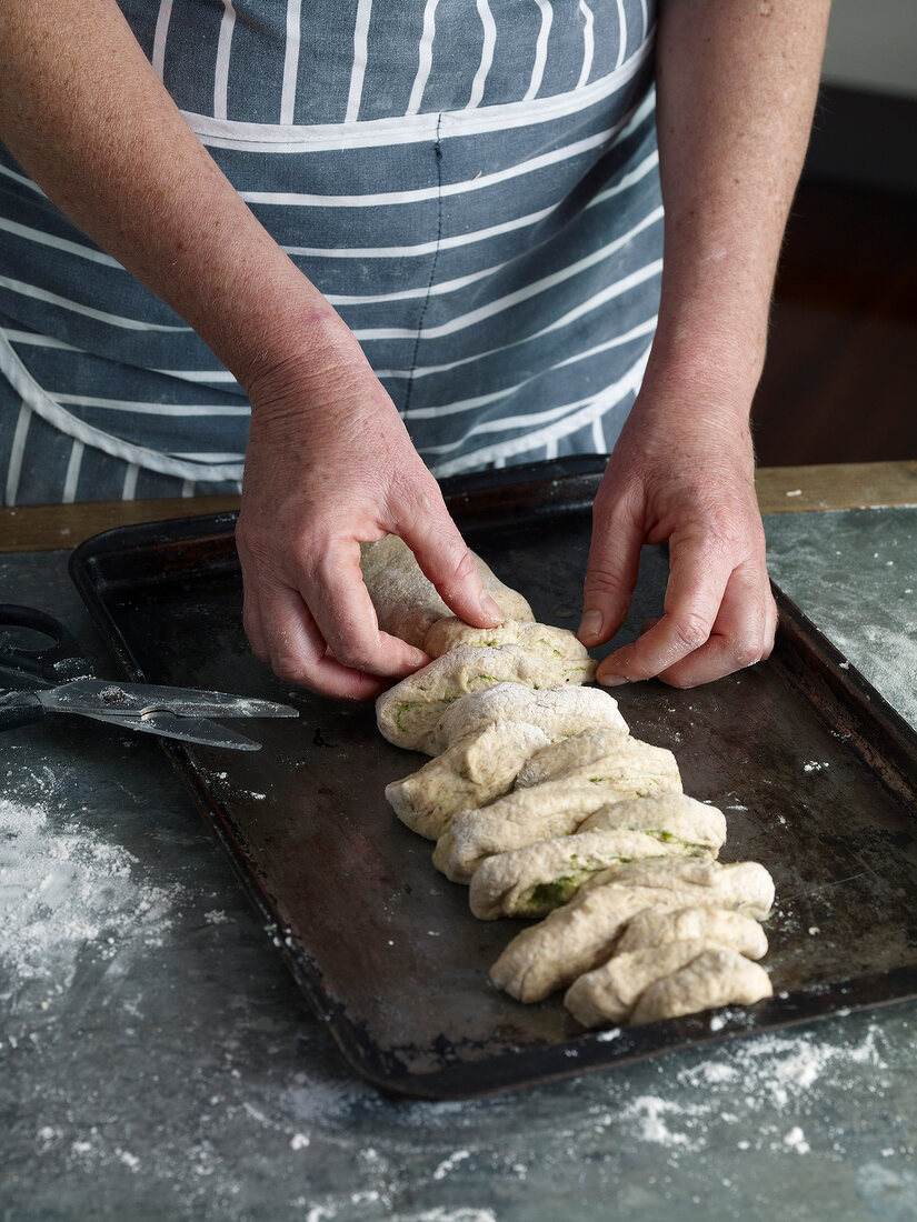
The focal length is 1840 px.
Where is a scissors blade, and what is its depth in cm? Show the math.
Location: (153, 700)
Endpoints: (38, 693), (297, 710)
Span in the image = √((297 − 38)² + (710 − 693)²) = 260 px
True span ≈ 10.5 cm
Depth = focal length × true span / span in the image = 1840 × 10.5 / 260 = 74.3 cm
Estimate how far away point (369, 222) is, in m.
0.868
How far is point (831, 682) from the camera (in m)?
0.795
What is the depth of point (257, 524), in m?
0.744
